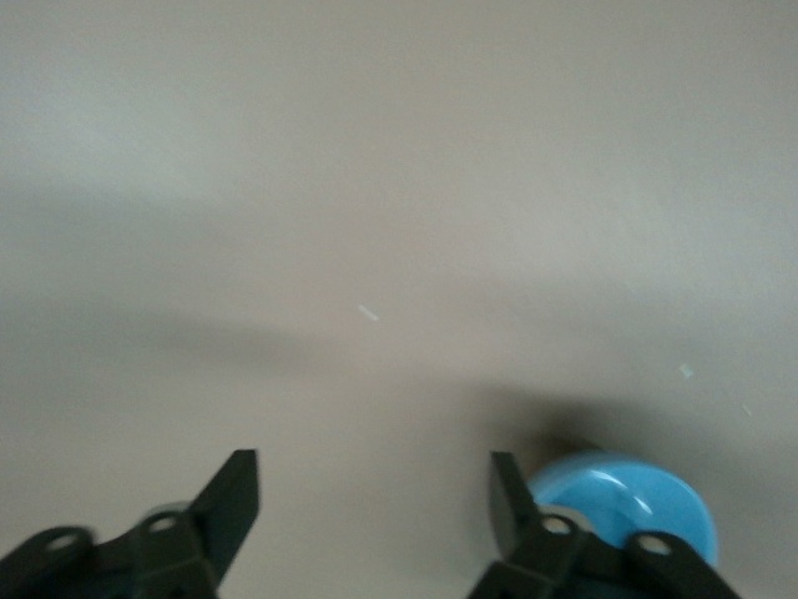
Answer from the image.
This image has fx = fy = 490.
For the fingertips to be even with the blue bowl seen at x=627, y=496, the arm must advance 142 mm.
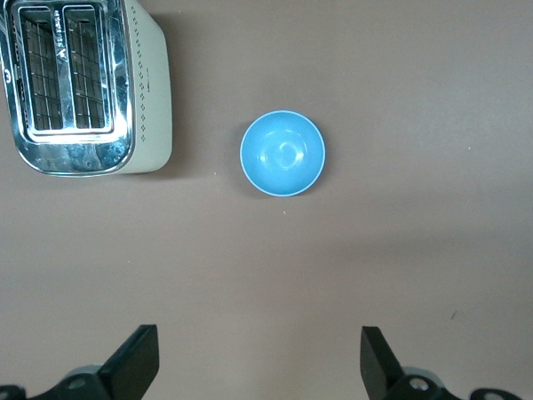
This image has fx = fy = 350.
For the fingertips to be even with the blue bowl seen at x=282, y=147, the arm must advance 416 mm.
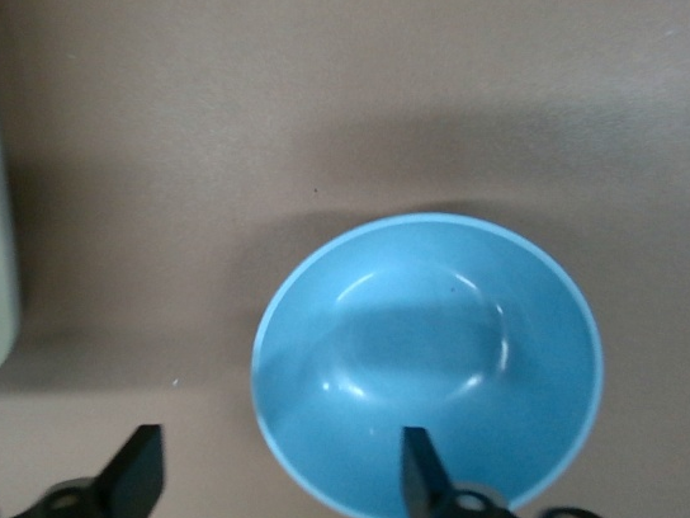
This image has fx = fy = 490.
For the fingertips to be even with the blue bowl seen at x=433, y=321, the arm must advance 59 mm.
